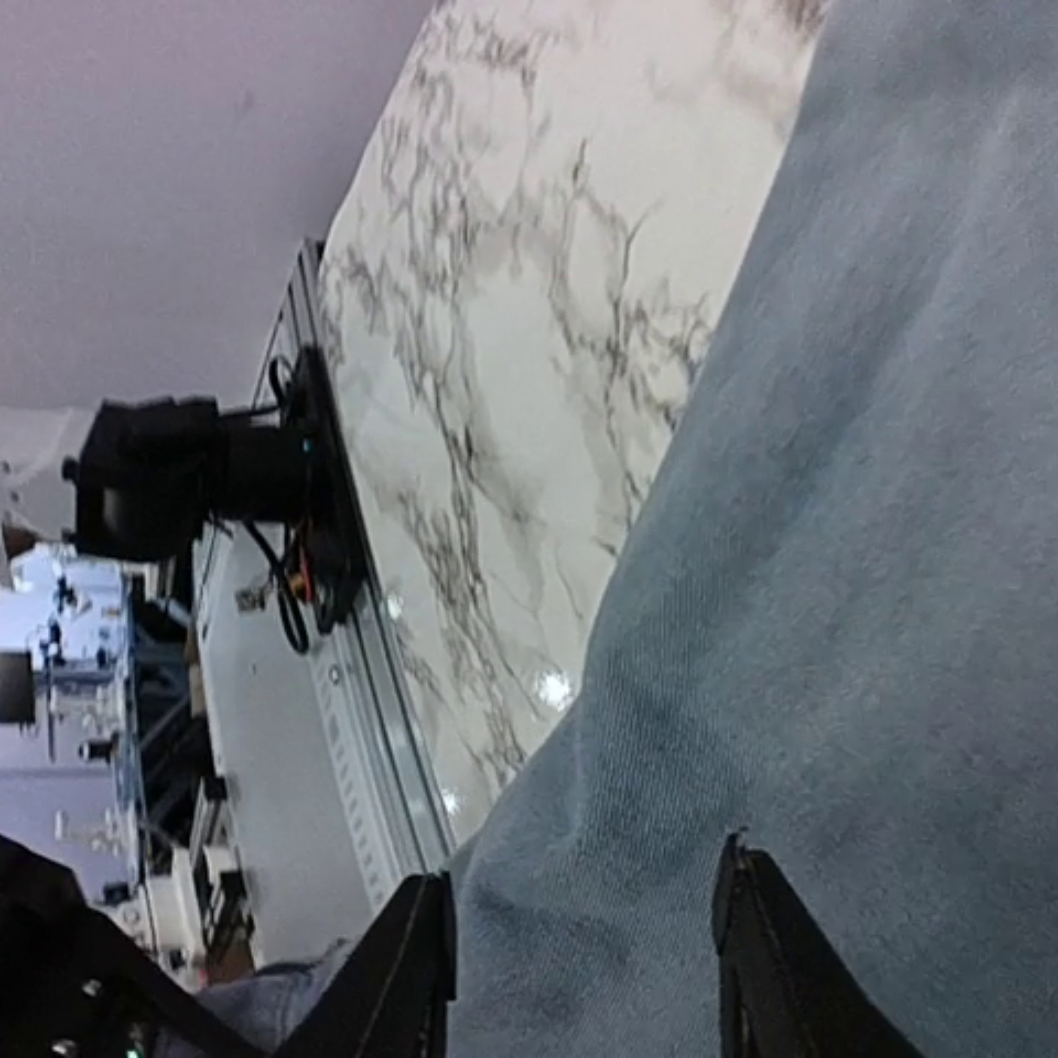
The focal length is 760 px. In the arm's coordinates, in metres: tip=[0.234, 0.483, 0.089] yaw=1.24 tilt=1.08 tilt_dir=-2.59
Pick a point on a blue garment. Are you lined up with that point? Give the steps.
Blue garment: at (940, 616)
Going straight down, the gripper lands at: (854, 817)
Offset right in the image: about 0.020 m
Offset up in the image: about 0.038 m
Image right, in the arm's axes = (cos(yaw), sin(yaw)) = (cos(1.24), sin(1.24)) = (0.325, 0.946)
Image up, in the arm's axes = (-sin(yaw), cos(yaw)) = (-0.946, 0.325)
Move = offset right * image right + offset up * image up = 0.020 * (0.325, 0.946) + 0.038 * (-0.946, 0.325) = (-0.029, 0.031) m
Goal = tip + move = (0.234, 0.483) + (-0.029, 0.031) = (0.205, 0.514) m
Length of the move = sqrt((-0.029)^2 + 0.031^2) = 0.042 m
Lined up (within 0.02 m)? 0.042 >= 0.02, so no
